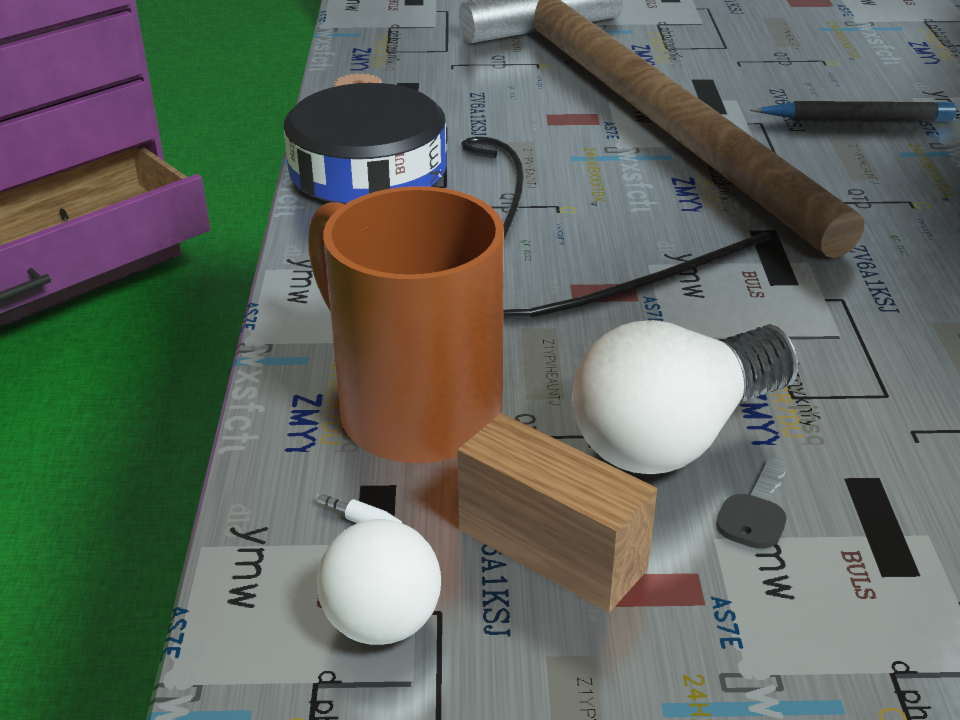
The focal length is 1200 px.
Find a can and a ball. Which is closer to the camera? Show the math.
Can: pixel (364, 141), depth ≈ 60.4 cm
Ball: pixel (378, 581), depth ≈ 36.7 cm
Comparison: 36.7 < 60.4
Closer to the camera: ball
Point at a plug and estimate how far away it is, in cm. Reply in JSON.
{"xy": [355, 509], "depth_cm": 43.2}
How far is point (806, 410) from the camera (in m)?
0.487
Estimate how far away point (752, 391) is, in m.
0.455
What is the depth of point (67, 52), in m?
1.509
